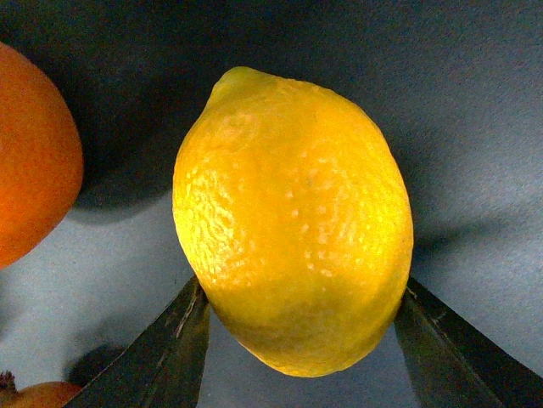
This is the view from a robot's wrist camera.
From the camera's point of view, is the lemon seen at (292, 220) or the dark shelf seen at (475, 111) farther away?
dark shelf
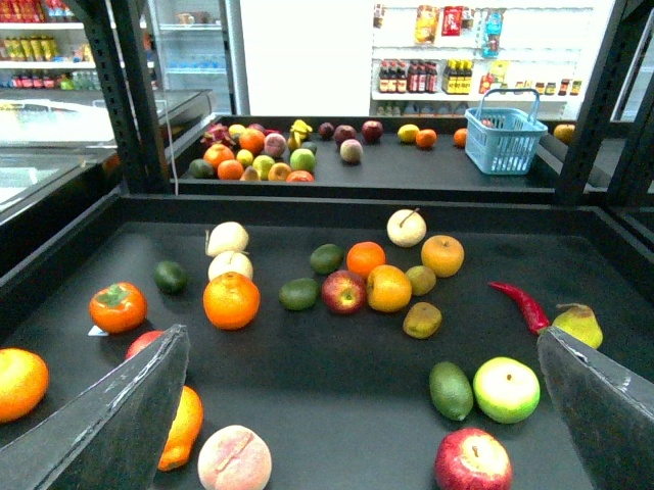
From the camera's point of view, is the surface at (638, 223) or the black shelf seen at (337, 399) farther away?
surface at (638, 223)
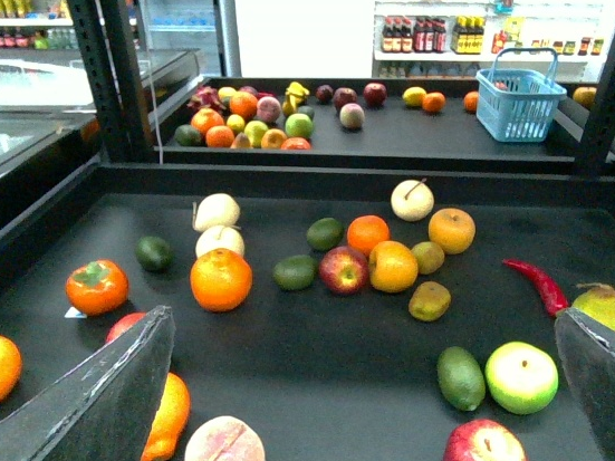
From the camera's point of view, is the orange seen at (367, 232) or the pale stemmed fruit seen at (412, 200) farther away?
pale stemmed fruit
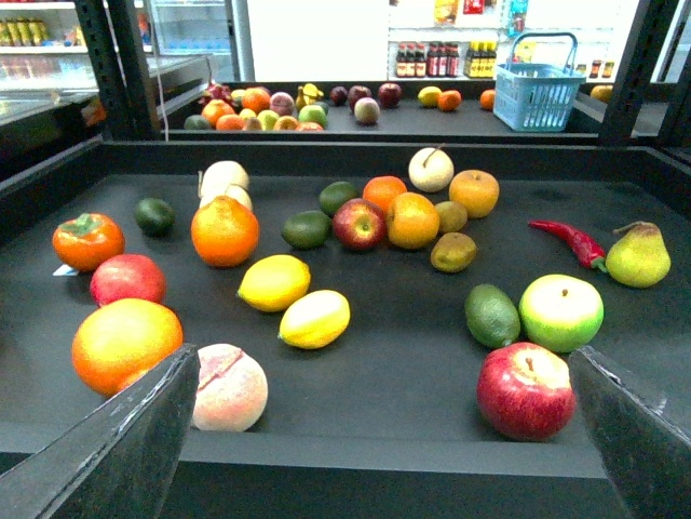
From the camera's point of view, is the bright yellow oval lemon seen at (274, 282) or the surface at (485, 204) farther away?
surface at (485, 204)
